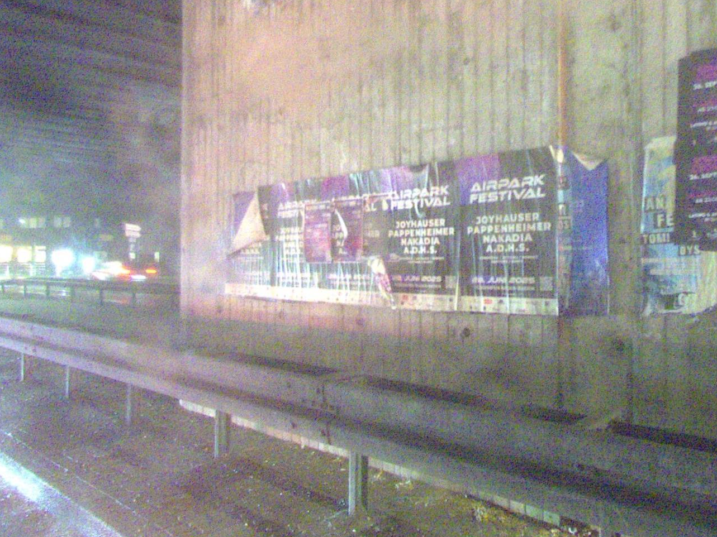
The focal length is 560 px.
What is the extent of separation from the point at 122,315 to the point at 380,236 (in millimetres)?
13334

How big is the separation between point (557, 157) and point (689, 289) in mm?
859

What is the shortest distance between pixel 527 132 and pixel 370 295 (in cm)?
139

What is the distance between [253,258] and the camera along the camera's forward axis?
4437 mm

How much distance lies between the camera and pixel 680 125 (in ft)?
7.45

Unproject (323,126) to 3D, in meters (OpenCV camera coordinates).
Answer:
(-0.23, -0.95, 3.84)

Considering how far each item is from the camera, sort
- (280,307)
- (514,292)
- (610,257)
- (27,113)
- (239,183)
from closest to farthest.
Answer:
1. (610,257)
2. (514,292)
3. (280,307)
4. (239,183)
5. (27,113)

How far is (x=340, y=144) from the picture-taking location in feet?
12.3

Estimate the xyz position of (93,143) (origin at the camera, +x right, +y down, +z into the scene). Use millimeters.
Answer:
(-8053, -3724, 17716)

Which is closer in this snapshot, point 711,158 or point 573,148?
point 711,158

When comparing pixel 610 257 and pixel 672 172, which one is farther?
pixel 610 257

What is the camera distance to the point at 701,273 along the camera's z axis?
2.22m

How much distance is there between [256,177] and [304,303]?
1124mm

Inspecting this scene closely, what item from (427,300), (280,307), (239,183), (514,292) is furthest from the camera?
(239,183)

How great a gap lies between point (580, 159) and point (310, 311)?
208 centimetres

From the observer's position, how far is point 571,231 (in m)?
2.65

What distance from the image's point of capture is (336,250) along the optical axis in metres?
3.84

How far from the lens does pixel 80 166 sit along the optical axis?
21681 mm

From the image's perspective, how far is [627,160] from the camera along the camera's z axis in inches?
98.2

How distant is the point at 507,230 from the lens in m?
2.89

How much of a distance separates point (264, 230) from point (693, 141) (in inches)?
118

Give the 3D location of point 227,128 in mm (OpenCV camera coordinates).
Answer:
(-1072, -1131, 4696)
